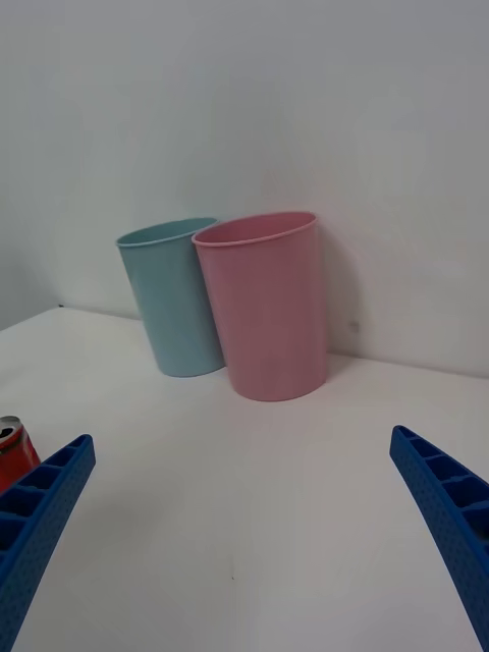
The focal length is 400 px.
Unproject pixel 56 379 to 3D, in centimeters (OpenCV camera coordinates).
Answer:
(-33.2, 9.1, 72.1)

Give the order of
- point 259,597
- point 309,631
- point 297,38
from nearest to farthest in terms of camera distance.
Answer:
1. point 309,631
2. point 259,597
3. point 297,38

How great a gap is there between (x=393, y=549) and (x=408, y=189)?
1.253ft

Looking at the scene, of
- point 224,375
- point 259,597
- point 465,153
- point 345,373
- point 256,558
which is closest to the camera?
point 259,597

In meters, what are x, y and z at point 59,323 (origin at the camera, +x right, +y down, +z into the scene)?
(-0.453, -0.014, 1.000)

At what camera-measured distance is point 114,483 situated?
45.3 centimetres

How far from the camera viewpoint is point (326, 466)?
0.420 meters

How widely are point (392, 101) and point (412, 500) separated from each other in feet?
1.371

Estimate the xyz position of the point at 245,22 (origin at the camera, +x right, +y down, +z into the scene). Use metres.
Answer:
(0.006, -0.387, 0.500)

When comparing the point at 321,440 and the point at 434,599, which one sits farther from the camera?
the point at 321,440

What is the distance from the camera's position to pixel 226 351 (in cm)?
55.8

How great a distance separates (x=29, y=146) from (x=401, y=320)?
0.889 metres

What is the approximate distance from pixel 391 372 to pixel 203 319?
28.0cm

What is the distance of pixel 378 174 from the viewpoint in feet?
1.582

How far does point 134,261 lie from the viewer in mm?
571

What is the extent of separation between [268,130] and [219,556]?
1.675 feet

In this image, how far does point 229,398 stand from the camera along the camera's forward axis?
1.859 ft

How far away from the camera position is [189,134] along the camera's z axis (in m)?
0.622

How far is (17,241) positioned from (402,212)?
107.2cm

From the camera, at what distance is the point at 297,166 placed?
0.538 m

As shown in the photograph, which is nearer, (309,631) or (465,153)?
(309,631)

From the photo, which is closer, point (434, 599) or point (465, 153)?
point (434, 599)

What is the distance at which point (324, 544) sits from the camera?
340mm
